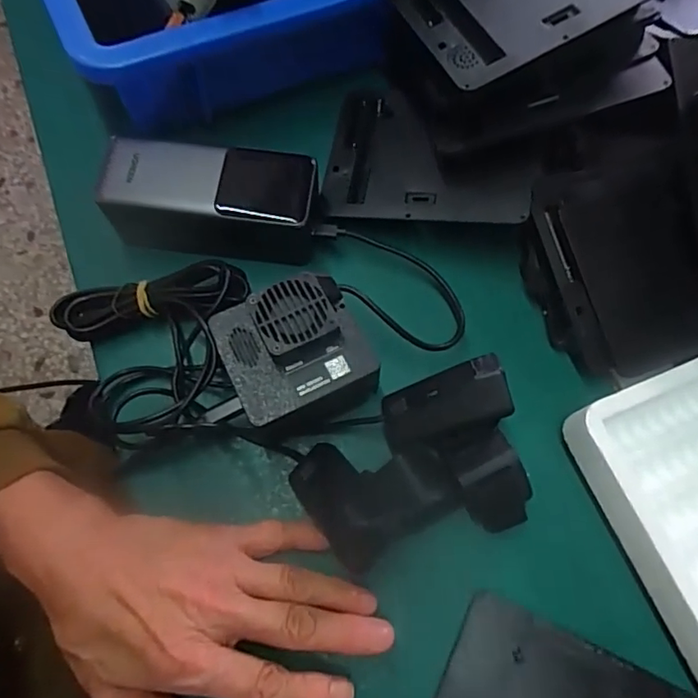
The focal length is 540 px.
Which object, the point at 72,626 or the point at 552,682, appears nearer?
the point at 72,626

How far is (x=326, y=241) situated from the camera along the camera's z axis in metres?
0.351

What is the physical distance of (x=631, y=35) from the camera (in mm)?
309

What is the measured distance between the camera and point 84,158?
0.385 metres

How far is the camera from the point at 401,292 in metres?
0.366

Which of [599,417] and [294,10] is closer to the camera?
[599,417]

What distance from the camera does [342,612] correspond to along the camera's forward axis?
27.5cm

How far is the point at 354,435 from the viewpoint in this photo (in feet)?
1.084

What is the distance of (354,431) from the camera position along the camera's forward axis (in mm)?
328

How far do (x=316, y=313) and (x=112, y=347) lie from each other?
147 millimetres

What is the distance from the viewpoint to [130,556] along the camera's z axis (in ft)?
0.878

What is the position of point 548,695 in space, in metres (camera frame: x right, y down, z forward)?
(0.105, 0.182, 0.285)

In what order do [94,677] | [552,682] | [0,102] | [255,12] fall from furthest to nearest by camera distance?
[0,102] > [255,12] > [552,682] > [94,677]

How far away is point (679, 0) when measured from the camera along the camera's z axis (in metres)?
0.394

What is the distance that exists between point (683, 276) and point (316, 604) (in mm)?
291

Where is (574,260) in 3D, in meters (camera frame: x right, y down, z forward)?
(0.144, -0.056, 0.345)

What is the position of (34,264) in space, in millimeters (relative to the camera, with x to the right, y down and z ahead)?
(-706, -191, 1215)

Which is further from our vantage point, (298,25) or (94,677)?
(298,25)

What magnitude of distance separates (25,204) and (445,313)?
49.64 inches

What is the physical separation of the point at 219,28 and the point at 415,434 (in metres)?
0.260

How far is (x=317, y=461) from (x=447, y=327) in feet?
0.440

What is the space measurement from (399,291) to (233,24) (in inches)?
7.42

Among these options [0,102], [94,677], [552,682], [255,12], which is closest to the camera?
[94,677]
